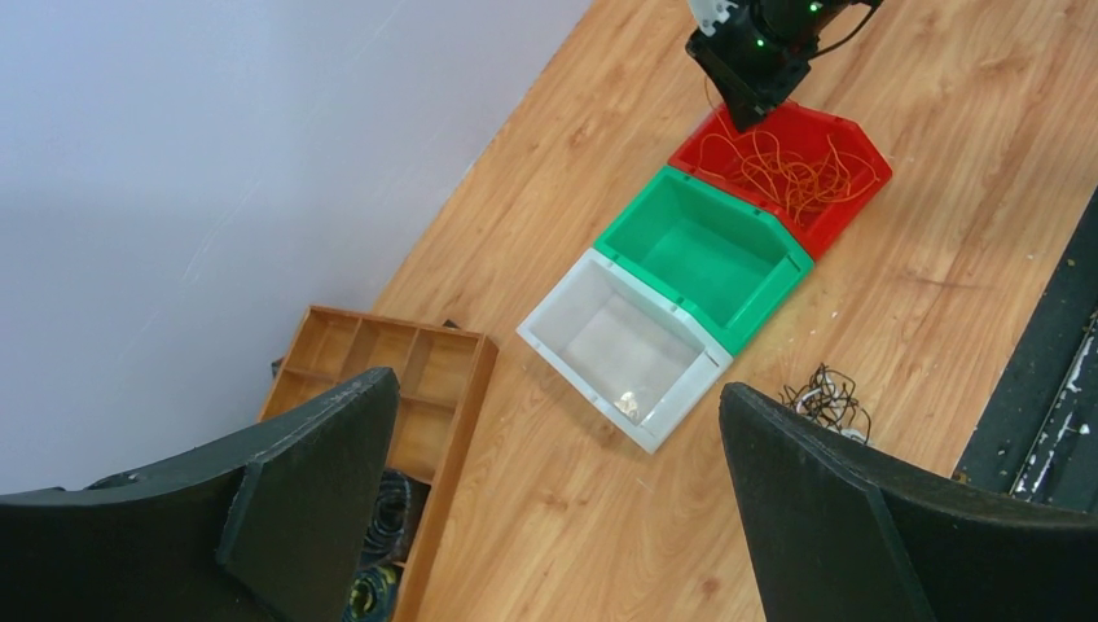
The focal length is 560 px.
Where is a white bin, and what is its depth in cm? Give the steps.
Position in the image: (611, 333)
Opposite edges: (557, 285), (693, 405)
Apparent size = sqrt((693 - 557)^2 + (405 - 285)^2) = 181 px
True size: about 18.4 cm
Depth = focal length * true size / apparent size = 560 * 18.4 / 181 = 56.9 cm
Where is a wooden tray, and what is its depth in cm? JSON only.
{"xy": [348, 342], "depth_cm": 73.1}
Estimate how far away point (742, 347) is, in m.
0.56
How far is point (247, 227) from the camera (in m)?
0.66
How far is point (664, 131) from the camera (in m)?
0.73
